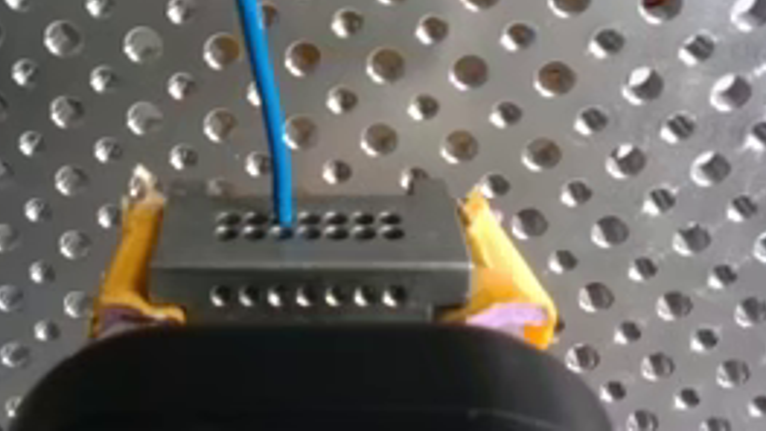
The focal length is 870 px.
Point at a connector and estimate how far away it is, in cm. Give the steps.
Pixel: (316, 278)
Edge pixels: (152, 260), (467, 253)
Apparent span = sqrt((467 - 152)**2 + (260 - 253)**2) = 315 px
Actual span ~ 3.9 cm
Distance from the camera = focal length * actual span / apparent span = 870 * 3.9 / 315 = 10.8 cm
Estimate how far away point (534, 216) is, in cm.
22.9
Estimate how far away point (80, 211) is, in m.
0.24
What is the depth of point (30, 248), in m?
0.24
